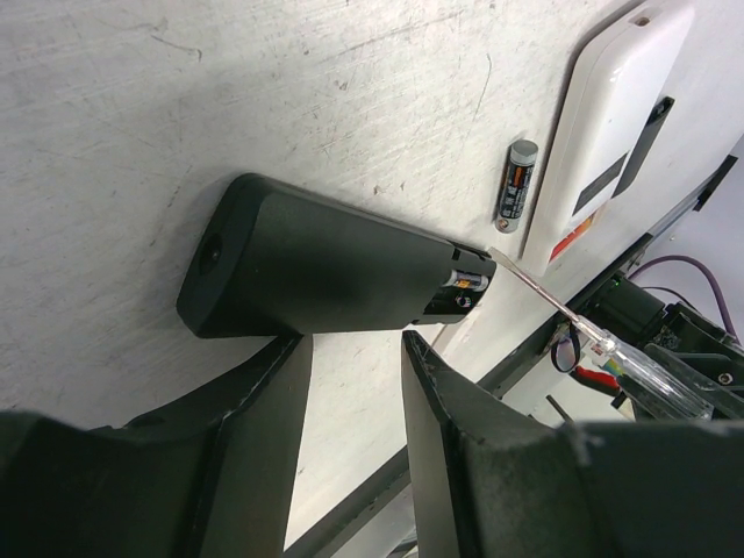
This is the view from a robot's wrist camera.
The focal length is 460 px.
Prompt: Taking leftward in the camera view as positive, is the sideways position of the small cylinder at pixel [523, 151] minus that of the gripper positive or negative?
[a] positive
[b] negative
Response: b

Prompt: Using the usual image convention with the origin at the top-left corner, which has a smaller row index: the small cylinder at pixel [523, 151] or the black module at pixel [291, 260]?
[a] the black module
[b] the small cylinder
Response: b

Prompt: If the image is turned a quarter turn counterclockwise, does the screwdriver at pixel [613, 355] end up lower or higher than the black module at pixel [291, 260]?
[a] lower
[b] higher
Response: b

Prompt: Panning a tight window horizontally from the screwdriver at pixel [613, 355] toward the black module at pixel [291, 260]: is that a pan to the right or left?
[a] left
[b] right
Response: a

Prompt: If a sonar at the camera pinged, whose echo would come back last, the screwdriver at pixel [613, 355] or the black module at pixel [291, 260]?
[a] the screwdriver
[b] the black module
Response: a

